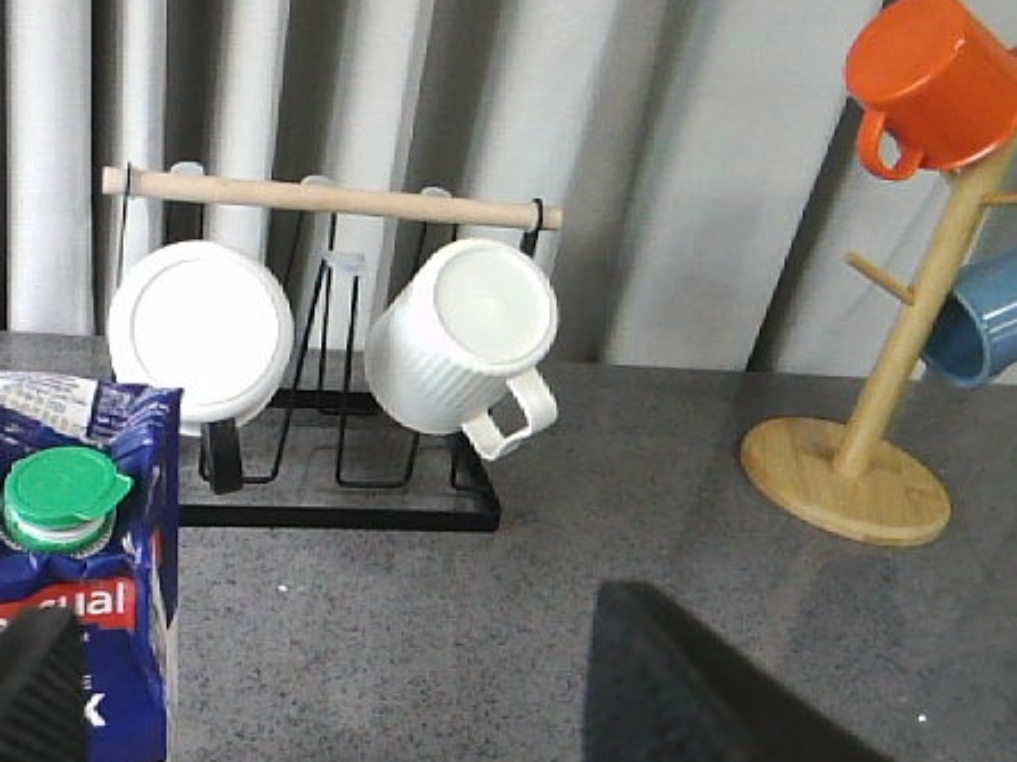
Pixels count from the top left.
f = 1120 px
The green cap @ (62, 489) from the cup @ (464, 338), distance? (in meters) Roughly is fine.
The distance is about 0.28 meters.

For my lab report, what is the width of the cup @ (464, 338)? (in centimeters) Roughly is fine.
10 centimeters, roughly.

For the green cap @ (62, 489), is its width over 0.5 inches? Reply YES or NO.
YES

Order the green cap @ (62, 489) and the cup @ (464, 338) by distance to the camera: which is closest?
Closer: the green cap

